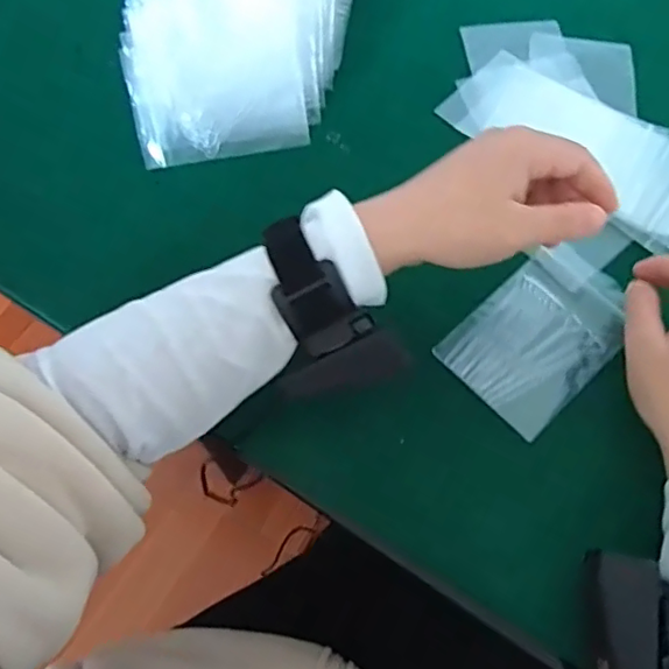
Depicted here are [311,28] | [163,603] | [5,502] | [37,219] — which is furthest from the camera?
[37,219]

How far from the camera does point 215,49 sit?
0.460 meters

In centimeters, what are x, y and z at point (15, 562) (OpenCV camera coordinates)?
(-13.1, 9.3, 26.8)

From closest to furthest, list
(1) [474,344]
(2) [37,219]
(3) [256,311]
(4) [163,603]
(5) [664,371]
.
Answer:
(3) [256,311]
(5) [664,371]
(1) [474,344]
(4) [163,603]
(2) [37,219]

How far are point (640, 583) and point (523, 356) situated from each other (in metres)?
0.145

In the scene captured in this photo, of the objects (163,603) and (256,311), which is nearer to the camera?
(256,311)

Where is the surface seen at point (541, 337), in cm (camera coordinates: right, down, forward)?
(13.4, 0.2, 42.4)

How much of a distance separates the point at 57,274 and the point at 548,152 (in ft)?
2.273

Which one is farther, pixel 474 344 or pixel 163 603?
pixel 163 603

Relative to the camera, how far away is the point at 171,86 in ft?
1.512

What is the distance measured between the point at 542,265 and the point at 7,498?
0.344 metres

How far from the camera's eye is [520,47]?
1.697ft

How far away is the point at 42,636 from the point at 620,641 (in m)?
0.297

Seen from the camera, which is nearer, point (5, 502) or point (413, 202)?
point (5, 502)

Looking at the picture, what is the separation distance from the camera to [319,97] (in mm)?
486

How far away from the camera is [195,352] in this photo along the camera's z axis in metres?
0.328

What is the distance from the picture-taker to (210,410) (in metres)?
0.347

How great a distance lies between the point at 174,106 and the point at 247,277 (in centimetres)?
20.4

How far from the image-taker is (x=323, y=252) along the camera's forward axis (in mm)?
319

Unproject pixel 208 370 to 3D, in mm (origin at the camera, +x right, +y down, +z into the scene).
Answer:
(-64, 18, 330)

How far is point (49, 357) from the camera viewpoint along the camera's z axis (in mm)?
332

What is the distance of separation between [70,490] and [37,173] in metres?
0.543

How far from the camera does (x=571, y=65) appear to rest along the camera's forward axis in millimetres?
511
